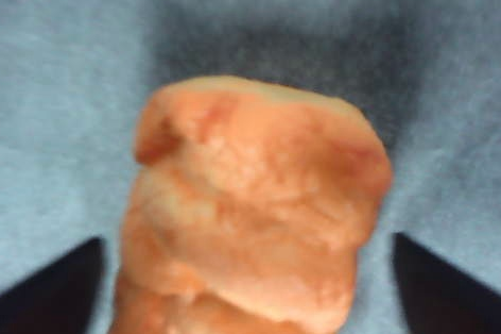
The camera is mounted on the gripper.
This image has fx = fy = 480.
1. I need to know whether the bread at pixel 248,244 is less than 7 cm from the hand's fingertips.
yes
